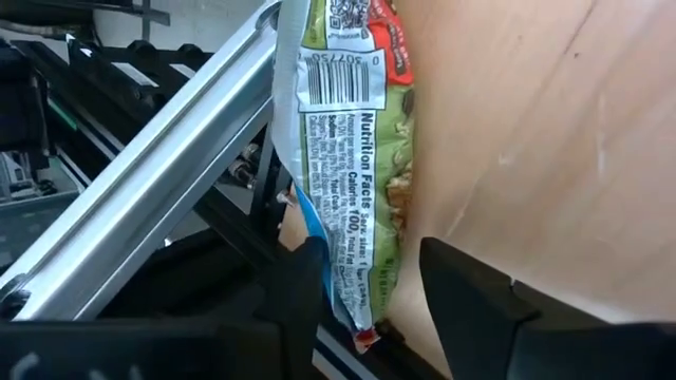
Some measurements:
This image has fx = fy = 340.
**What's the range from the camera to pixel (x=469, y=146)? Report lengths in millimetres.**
Roughly 102 millimetres.

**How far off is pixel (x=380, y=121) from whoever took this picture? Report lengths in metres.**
0.09 metres or so.

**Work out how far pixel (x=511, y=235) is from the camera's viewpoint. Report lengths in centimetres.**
I'd estimate 10 centimetres.

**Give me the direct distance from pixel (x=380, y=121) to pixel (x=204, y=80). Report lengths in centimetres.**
6 centimetres

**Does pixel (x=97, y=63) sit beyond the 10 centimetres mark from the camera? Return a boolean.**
True

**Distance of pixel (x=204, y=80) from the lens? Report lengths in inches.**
Pixel (x=204, y=80) sits about 4 inches away.

